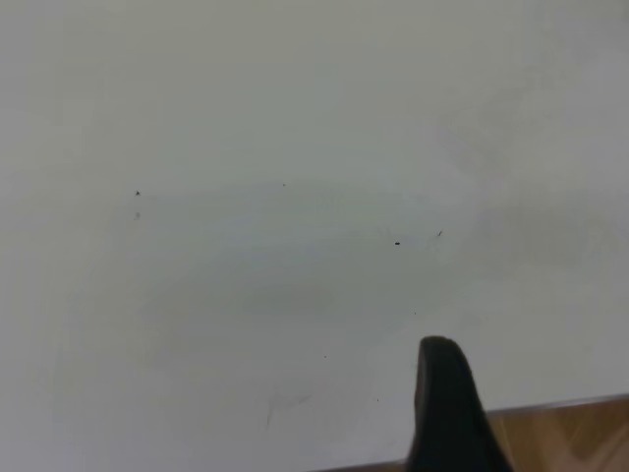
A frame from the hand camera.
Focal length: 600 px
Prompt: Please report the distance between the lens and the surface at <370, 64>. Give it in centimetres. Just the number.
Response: 55.1

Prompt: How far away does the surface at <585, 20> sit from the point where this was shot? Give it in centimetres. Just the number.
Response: 58.0

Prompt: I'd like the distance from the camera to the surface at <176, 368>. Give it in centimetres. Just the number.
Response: 42.6

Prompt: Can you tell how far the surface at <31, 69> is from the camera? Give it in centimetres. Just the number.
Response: 53.9

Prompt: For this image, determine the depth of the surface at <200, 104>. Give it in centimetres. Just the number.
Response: 52.6

